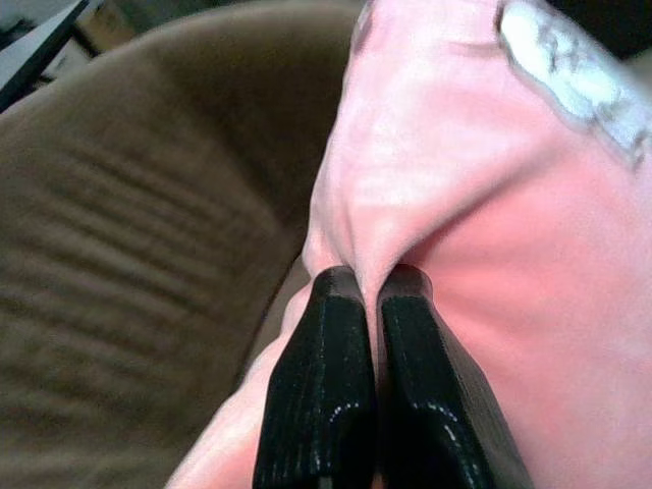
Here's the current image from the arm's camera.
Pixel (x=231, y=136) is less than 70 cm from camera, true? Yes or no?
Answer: yes
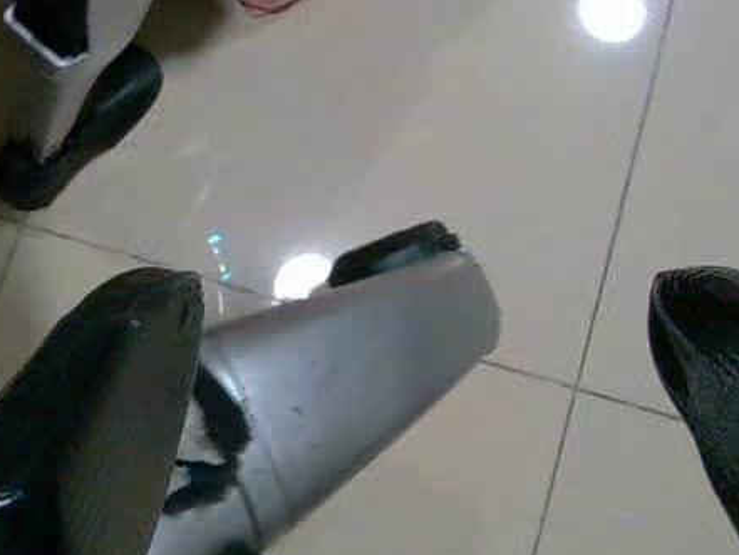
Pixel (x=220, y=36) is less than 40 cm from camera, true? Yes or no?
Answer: no
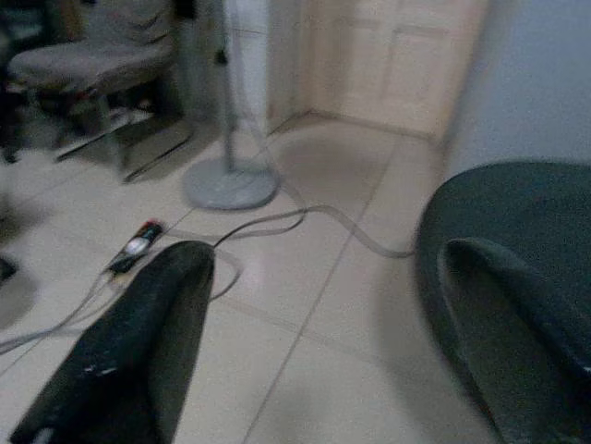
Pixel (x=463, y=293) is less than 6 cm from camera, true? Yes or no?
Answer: no
